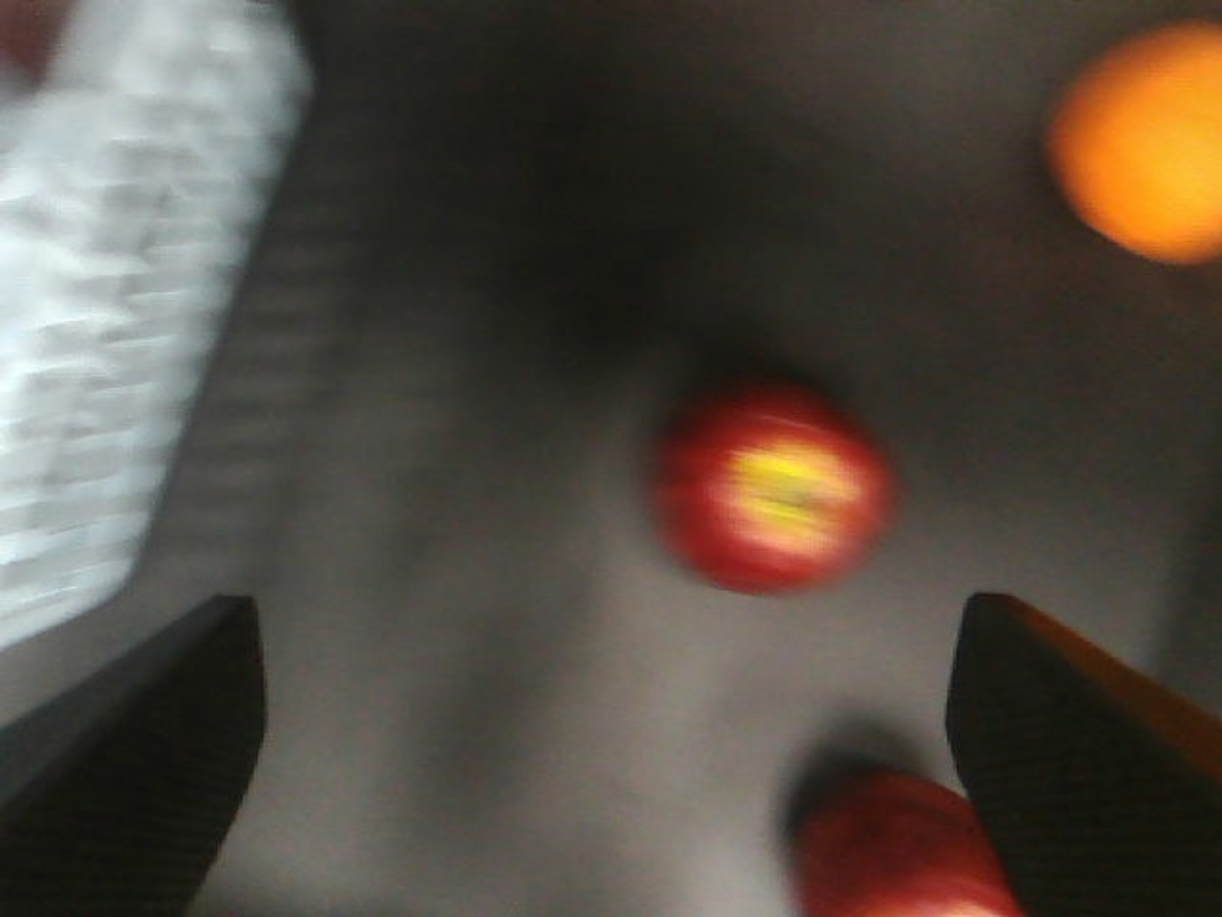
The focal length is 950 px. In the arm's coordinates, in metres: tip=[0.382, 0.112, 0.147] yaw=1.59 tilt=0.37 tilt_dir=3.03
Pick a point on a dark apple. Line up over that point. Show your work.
Dark apple: pixel (774, 488)
Spot straight below the gripper: (573, 501)
Offset right in the picture ≈ 0.061 m
Offset up in the picture ≈ 0.011 m
Picture right, in the arm's axes = (cos(yaw), sin(yaw)) = (cos(1.59), sin(1.59)) = (-0.019, 1.000)
Picture up, in the arm's axes = (-sin(yaw), cos(yaw)) = (-1.000, -0.019)
Move = offset right × picture right + offset up × picture up = 0.061 × (-0.019, 1.000) + 0.011 × (-1.000, -0.019) = (-0.012, 0.061) m
Target = tip + move = (0.382, 0.112) + (-0.012, 0.061) = (0.370, 0.173) m
Distance to move = √((-0.012)² + 0.061²) = 0.062 m
Lined up already (within 0.02 m)? 0.062 ≥ 0.02, so no
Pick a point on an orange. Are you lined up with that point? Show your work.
Orange: pixel (1135, 128)
Spot straight below the gripper: (573, 501)
Offset right in the picture ≈ 0.197 m
Offset up in the picture ≈ 0.139 m
Picture right, in the arm's axes = (cos(yaw), sin(yaw)) = (cos(1.59), sin(1.59)) = (-0.019, 1.000)
Picture up, in the arm's axes = (-sin(yaw), cos(yaw)) = (-1.000, -0.019)
Move = offset right × picture right + offset up × picture up = 0.197 × (-0.019, 1.000) + 0.139 × (-1.000, -0.019) = (-0.143, 0.194) m
Target = tip + move = (0.382, 0.112) + (-0.143, 0.194) = (0.239, 0.306) m
Distance to move = √((-0.143)² + 0.194²) = 0.241 m
Lined up (within 0.02 m)? 0.241 ≥ 0.02, so no
